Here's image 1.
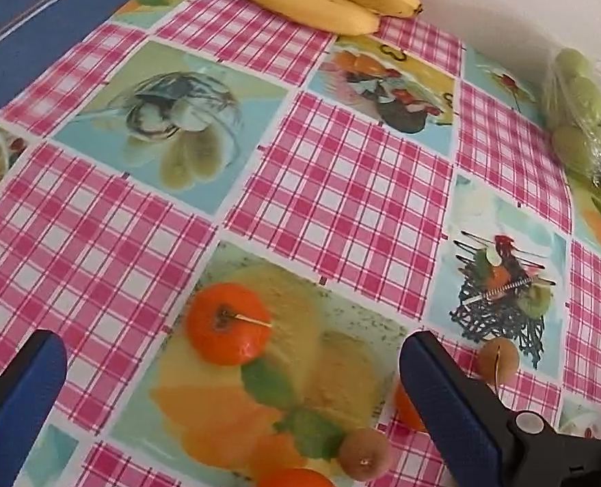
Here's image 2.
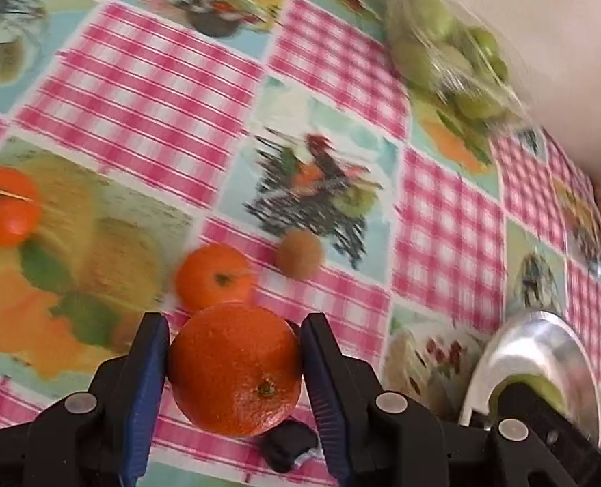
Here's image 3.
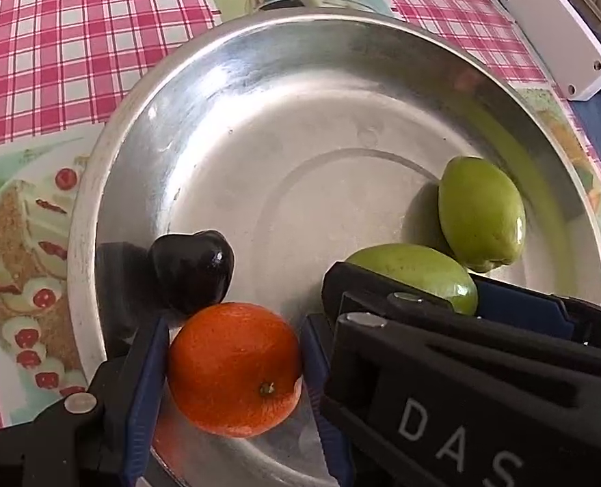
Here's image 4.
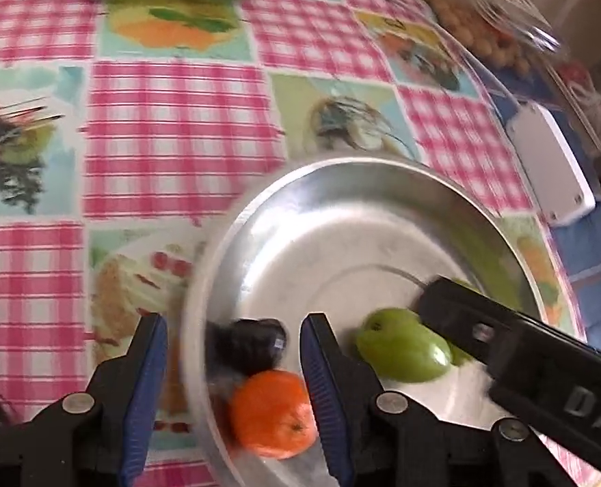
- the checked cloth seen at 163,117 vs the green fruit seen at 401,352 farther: the checked cloth
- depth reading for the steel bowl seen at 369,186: 25.8 cm
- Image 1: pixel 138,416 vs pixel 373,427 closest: pixel 138,416
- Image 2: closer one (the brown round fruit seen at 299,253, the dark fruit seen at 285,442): the dark fruit
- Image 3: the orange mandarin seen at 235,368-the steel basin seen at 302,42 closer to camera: the orange mandarin
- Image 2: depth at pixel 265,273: 22.9 cm
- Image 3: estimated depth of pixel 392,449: 5.7 cm
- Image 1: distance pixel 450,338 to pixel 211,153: 18.0 cm
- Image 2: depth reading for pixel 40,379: 15.5 cm
